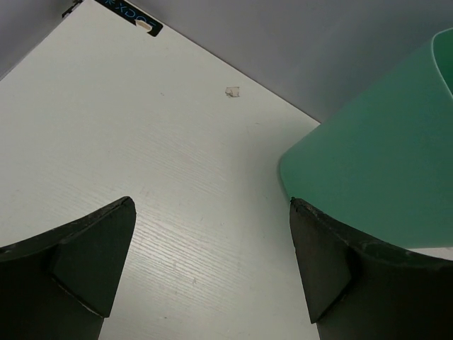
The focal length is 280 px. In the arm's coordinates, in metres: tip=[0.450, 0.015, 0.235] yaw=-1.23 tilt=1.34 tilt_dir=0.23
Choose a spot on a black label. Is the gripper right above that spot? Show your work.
Black label: pixel (131, 12)
Where the gripper would land: (140, 255)
Offset right in the picture ≈ -0.066 m
Offset up in the picture ≈ 0.371 m
Picture right, in the arm's axes = (cos(yaw), sin(yaw)) = (cos(-1.23), sin(-1.23)) = (0.334, -0.942)
Picture up, in the arm's axes = (-sin(yaw), cos(yaw)) = (0.942, 0.334)
Move = offset right × picture right + offset up × picture up = -0.066 × (0.334, -0.942) + 0.371 × (0.942, 0.334) = (0.327, 0.186) m
Target = tip + move = (0.450, 0.015) + (0.327, 0.186) = (0.777, 0.201) m
Distance to move = √(0.327² + 0.186²) = 0.376 m
Lined up (within 0.02 m)? 0.376 ≥ 0.02, so no
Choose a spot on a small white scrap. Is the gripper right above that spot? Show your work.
Small white scrap: pixel (231, 92)
Where the gripper would land: (140, 255)
Offset right in the picture ≈ 0.115 m
Offset up in the picture ≈ 0.272 m
Picture right, in the arm's axes = (cos(yaw), sin(yaw)) = (cos(-1.23), sin(-1.23)) = (0.334, -0.942)
Picture up, in the arm's axes = (-sin(yaw), cos(yaw)) = (0.942, 0.334)
Move = offset right × picture right + offset up × picture up = 0.115 × (0.334, -0.942) + 0.272 × (0.942, 0.334) = (0.295, -0.017) m
Target = tip + move = (0.450, 0.015) + (0.295, -0.017) = (0.745, -0.002) m
Distance to move = √(0.295² + (-0.017)²) = 0.295 m
Lined up (within 0.02 m)? 0.295 ≥ 0.02, so no
